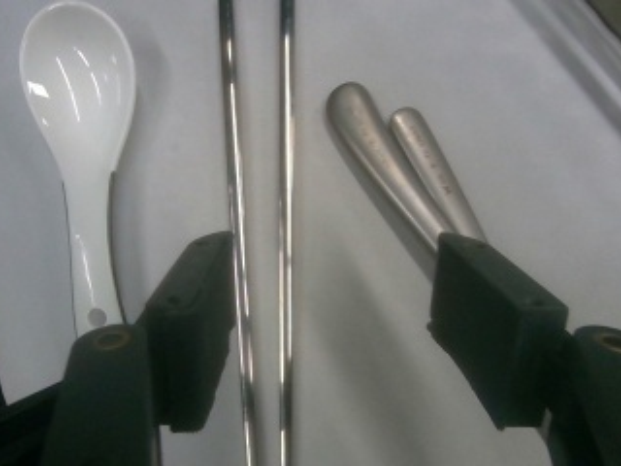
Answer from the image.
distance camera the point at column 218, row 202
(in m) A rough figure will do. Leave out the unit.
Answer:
0.16
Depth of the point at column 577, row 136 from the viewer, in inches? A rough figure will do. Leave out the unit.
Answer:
6
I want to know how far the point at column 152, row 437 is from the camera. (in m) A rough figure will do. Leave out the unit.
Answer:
0.05
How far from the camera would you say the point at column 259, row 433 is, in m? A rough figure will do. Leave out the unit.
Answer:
0.14
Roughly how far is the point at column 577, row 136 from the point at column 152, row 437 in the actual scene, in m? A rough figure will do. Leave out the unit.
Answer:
0.17
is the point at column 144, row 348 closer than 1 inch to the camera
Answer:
No.
